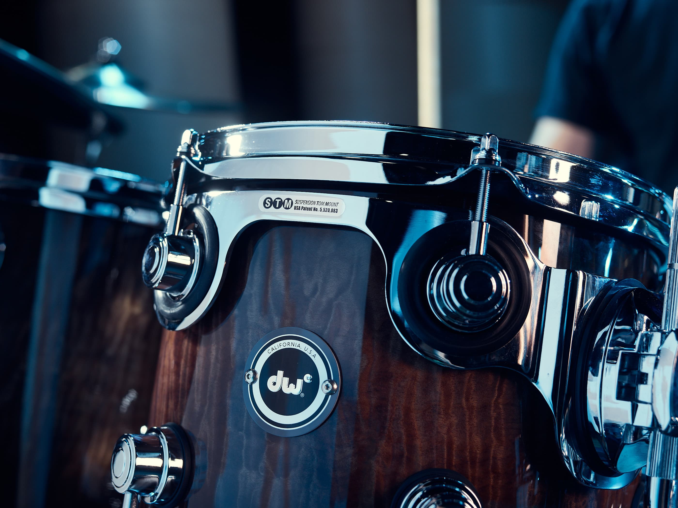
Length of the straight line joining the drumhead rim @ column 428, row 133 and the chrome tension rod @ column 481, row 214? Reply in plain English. 4.8 cm
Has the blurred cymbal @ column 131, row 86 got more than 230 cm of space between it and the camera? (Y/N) N
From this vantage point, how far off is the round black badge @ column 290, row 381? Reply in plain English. Depth: 39.7 cm.
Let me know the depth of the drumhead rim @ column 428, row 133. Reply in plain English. Approximately 39.2 cm.
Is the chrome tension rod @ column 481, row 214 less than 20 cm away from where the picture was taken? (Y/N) N
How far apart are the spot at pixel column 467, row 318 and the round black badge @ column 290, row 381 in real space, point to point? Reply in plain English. Roughly 9.2 cm.
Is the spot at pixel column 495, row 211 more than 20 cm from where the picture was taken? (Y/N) Y
